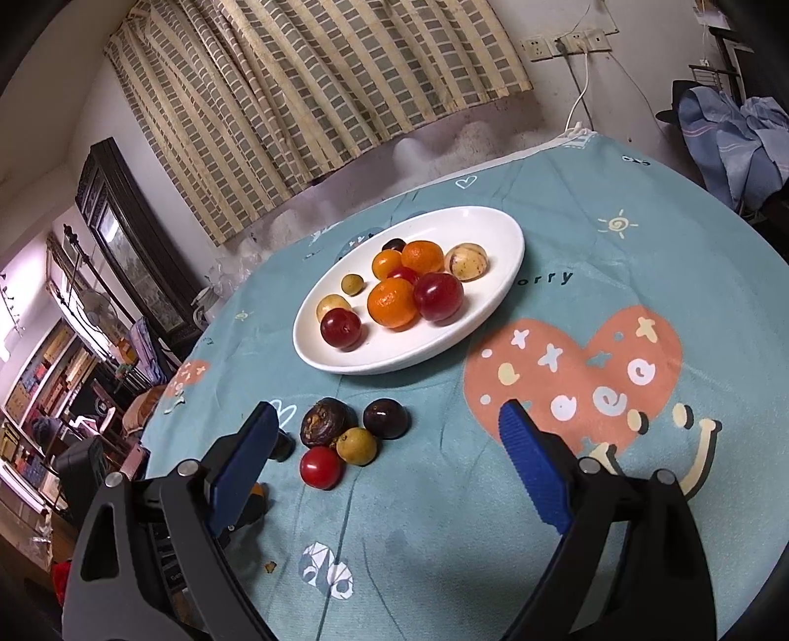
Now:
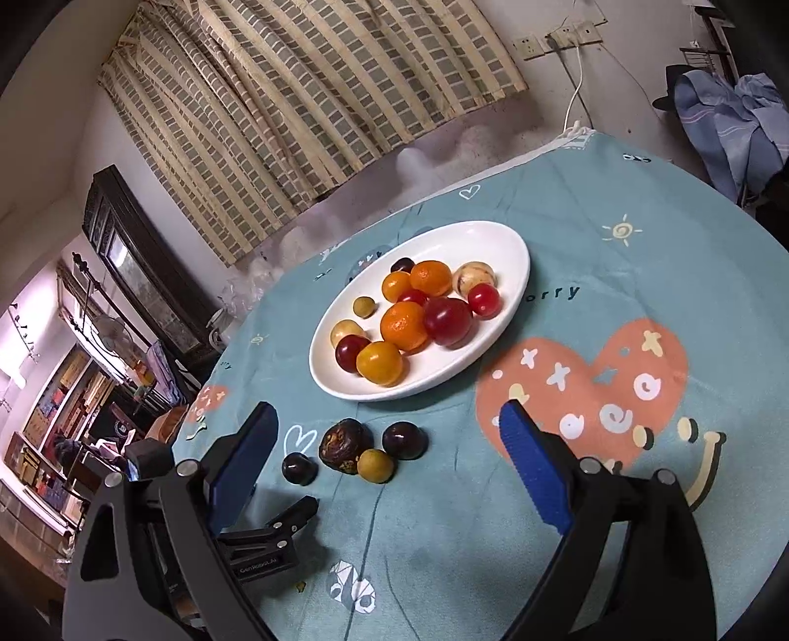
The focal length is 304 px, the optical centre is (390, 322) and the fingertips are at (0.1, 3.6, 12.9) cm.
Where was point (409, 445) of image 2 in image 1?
[391, 423]
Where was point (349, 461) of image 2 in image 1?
[331, 442]
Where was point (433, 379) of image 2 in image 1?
[419, 355]
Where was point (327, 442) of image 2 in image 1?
[310, 423]
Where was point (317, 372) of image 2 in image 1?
[300, 345]
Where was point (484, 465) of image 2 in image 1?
[471, 445]
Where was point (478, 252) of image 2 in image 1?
[472, 235]
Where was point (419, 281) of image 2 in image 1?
[410, 260]
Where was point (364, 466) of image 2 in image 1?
[346, 447]
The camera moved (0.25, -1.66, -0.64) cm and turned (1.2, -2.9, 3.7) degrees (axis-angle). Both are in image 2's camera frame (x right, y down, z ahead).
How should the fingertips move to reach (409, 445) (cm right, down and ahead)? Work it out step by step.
In image 1: (391, 423)
Lens distortion: too large to triangulate
Depth ≈ 19.7 cm
Right of the camera ≈ 1.3 cm
Down from the camera ≈ 8.5 cm
From the fingertips = (right, down, depth) - fingertips = (1.3, 8.5, 19.7) - (0.1, 3.6, 12.9) = (1.2, 4.9, 6.8) cm
Would closing now pinch that exact spot? no
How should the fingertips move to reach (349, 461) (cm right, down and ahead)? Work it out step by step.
In image 1: (331, 442)
Lens distortion: too large to triangulate
Depth ≈ 21.3 cm
Right of the camera ≈ -3.1 cm
Down from the camera ≈ 10.7 cm
From the fingertips = (right, down, depth) - fingertips = (-3.1, 10.7, 21.3) - (0.1, 3.6, 12.9) = (-3.2, 7.1, 8.4) cm
Would closing now pinch that exact spot? no
